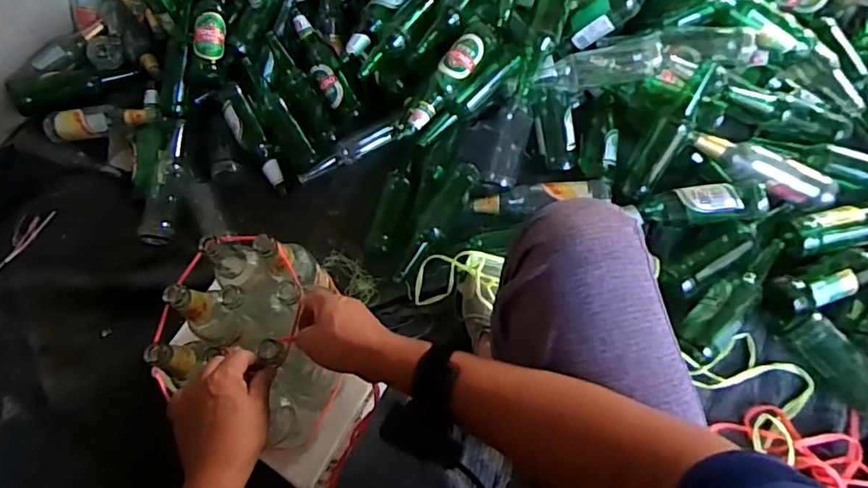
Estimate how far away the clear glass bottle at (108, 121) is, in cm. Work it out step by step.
Endpoints: (43, 129), (159, 113)
Physical size ≈ 23.7 cm
Apparent size = √((159 - 43)² + (129 - 113)²) = 117 px
Focal length ≈ 550 px
Depth = focal length × physical size / apparent size = 550 × 23.7 / 117 = 111.4 cm
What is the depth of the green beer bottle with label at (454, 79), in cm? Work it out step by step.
Endpoints: (492, 28), (397, 127)
Physical size ≈ 25.7 cm
Apparent size = √((492 - 397)² + (127 - 28)²) = 137 px
Depth = focal length × physical size / apparent size = 550 × 25.7 / 137 = 103.2 cm
